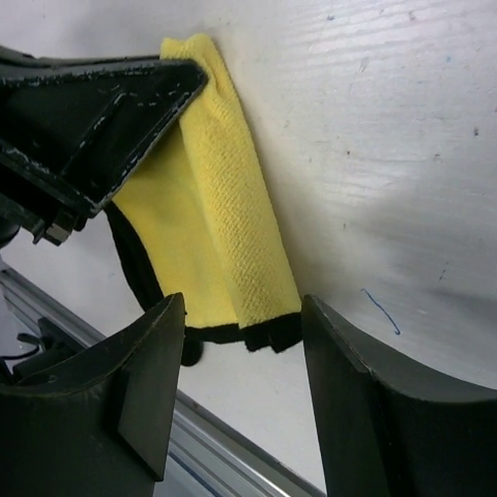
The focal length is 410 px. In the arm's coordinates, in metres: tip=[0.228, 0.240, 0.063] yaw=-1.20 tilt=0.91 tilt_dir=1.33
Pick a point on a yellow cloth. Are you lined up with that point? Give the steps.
Yellow cloth: at (200, 235)
Spot straight below the gripper: (328, 263)
Error right in the picture: about -0.072 m
Error up in the picture: about -0.002 m
Picture right, in the arm's axes = (cos(yaw), sin(yaw)) = (cos(-1.20), sin(-1.20)) = (0.362, -0.932)
Picture up, in the arm's axes = (-sin(yaw), cos(yaw)) = (0.932, 0.362)
Move = error right * picture right + error up * picture up = -0.072 * (0.362, -0.932) + (-0.002) * (0.932, 0.362) = (-0.028, 0.066) m
Target = tip + move = (0.228, 0.240) + (-0.028, 0.066) = (0.200, 0.306) m
Distance to move = sqrt((-0.028)^2 + 0.066^2) = 0.072 m
Lined up (within 0.02 m)? 0.072 >= 0.02, so no
